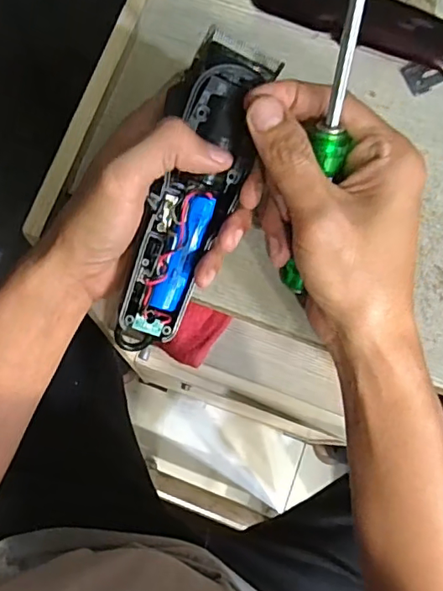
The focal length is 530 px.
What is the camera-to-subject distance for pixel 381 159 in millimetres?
271

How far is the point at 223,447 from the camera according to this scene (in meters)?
1.168

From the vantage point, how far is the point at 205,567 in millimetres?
511

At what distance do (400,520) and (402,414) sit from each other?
68mm

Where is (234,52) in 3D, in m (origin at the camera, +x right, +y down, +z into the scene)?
(0.006, -0.127, 0.298)

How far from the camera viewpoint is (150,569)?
1.311 ft

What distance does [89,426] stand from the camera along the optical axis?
64.2 cm

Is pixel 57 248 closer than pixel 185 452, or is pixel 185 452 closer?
pixel 57 248

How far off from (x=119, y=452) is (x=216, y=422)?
0.545 m

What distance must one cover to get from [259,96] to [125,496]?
513 mm

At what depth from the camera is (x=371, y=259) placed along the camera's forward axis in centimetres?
26.7

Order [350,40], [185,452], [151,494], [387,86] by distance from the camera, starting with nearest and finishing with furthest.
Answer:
[350,40]
[387,86]
[151,494]
[185,452]

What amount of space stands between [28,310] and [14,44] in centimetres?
50.1

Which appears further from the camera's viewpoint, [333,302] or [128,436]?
[128,436]

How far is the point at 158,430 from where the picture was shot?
114.0 cm

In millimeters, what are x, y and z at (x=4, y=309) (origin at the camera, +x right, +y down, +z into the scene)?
(-127, 9, 303)

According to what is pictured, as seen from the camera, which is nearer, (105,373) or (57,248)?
(57,248)

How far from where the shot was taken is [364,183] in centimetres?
27.3

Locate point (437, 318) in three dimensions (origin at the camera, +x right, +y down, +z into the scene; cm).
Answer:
(13.3, 1.6, 34.5)

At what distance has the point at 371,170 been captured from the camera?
272 mm

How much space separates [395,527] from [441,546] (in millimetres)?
25

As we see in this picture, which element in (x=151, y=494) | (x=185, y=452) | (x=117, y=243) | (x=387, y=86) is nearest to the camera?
(x=117, y=243)

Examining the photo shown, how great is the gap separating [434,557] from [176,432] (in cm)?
88.9
